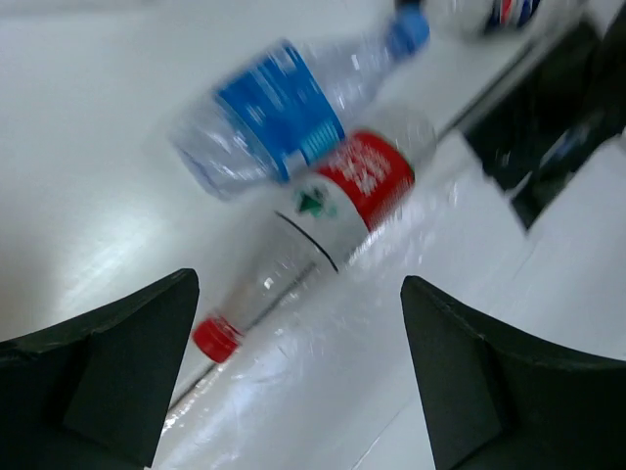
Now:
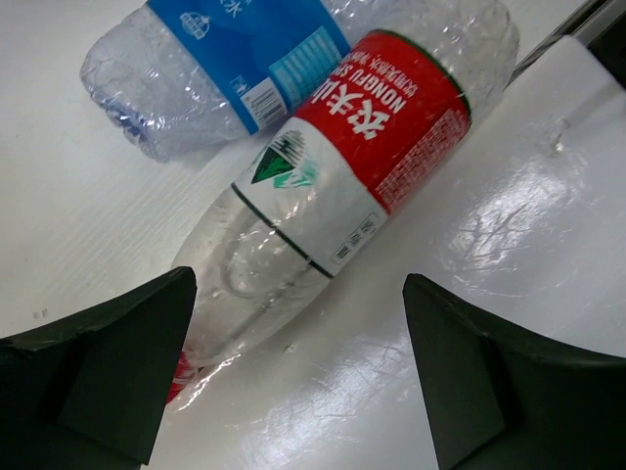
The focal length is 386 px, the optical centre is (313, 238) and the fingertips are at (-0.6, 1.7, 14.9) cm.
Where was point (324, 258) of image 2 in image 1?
[337, 260]
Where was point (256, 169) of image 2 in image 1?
[299, 205]
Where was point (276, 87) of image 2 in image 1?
[302, 155]
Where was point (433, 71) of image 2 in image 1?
[398, 156]
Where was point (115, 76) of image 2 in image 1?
[200, 142]
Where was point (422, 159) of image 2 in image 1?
[390, 205]
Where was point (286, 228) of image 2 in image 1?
[320, 241]
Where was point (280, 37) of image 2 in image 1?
[306, 125]
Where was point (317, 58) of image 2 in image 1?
[325, 137]
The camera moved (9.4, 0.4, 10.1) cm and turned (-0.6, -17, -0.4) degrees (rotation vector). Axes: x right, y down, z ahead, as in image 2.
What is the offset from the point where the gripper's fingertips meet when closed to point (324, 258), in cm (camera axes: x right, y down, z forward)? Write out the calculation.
Match in image 1: (337, 260)
Lens distortion: small
With the camera's turn undone = (337, 260) rotated by (0.6, 17, 0.4) degrees = (458, 258)
Parallax in x = 458 - 324 = 134 px
Pixels from centre = 458 - 313 = 145 px
Depth = (focal length · move right - pixels from centre · move ahead) / parallax = (386 · 9.4 - 145 · 10.1) / 134 = (3628.4 - 1464.5) / 134 = 2163.9 / 134 = 16.1 cm
Right of the camera = (x - centre x) · depth / focal length = (324 - 313) · 16.1 / 386 = 0.5 cm
Down from the camera = (y - centre y) · depth / focal length = (258 - 238) · 16.1 / 386 = 0.8 cm
From the fingertips = (right, down, depth) - fingertips = (0.5, 0.8, 16.1) - (-0.6, 1.7, 14.9) = (1.1, -0.9, 1.2) cm
Would closing now pinch that exact spot? maybe
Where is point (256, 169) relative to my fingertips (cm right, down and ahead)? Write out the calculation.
Match in image 1: (299, 205)
Lens distortion: small
With the camera's turn undone = (299, 205) rotated by (0.6, 17, 0.4) degrees = (416, 200)
Parallax in x = 416 - 256 = 160 px
Pixels from centre = 416 - 313 = 103 px
Depth = (focal length · move right - pixels from centre · move ahead) / parallax = (386 · 9.4 - 103 · 10.1) / 160 = (3628.4 - 1040.3) / 160 = 2588.1 / 160 = 16.2 cm
Right of the camera = (x - centre x) · depth / focal length = (256 - 313) · 16.2 / 386 = -2.4 cm
Down from the camera = (y - centre y) · depth / focal length = (169 - 238) · 16.2 / 386 = -2.9 cm
From the fingertips = (right, down, depth) - fingertips = (-2.4, -2.9, 16.2) - (-0.6, 1.7, 14.9) = (-1.8, -4.6, 1.3) cm
Would closing now pinch that exact spot? no
